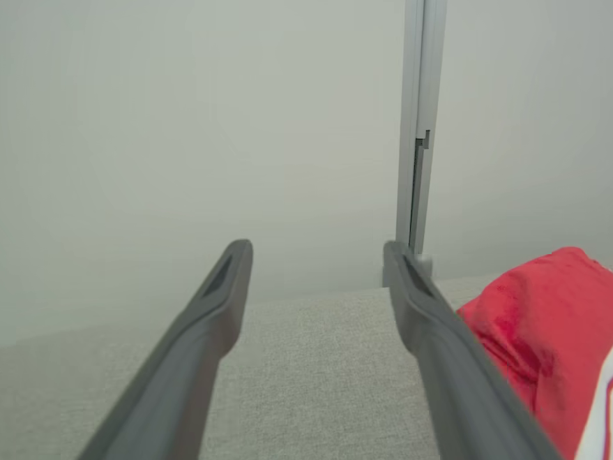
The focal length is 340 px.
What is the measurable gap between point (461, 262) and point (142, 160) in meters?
0.650

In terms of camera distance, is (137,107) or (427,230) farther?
(427,230)

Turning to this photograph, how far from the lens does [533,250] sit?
28.03 inches

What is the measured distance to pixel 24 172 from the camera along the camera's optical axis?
1.887ft

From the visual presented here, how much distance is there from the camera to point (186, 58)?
52.3 cm

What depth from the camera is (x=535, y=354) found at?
18.7cm

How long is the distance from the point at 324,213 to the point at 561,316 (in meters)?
0.472

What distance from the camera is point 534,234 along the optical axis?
698mm

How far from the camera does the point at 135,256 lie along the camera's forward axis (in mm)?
652

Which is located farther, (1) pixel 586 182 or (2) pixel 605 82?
(1) pixel 586 182

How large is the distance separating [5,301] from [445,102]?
35.64 inches

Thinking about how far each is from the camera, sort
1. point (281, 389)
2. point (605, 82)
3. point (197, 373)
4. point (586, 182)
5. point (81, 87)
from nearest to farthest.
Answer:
point (197, 373) → point (281, 389) → point (81, 87) → point (605, 82) → point (586, 182)

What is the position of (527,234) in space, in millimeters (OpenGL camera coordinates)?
(475, -11, -698)

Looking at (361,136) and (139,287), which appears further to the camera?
(139,287)

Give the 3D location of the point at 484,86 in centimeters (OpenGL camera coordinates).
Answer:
(31.0, 25.0, -56.9)

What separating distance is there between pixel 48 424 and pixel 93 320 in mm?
485

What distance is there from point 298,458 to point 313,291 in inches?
19.04

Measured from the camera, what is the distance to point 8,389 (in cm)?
31.4

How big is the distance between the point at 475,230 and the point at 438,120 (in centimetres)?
24.8

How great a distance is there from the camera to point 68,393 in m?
0.299

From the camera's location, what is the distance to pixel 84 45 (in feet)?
1.663

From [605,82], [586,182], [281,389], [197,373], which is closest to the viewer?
[197,373]

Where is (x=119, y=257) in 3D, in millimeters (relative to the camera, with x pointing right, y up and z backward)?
(-346, -51, -650)
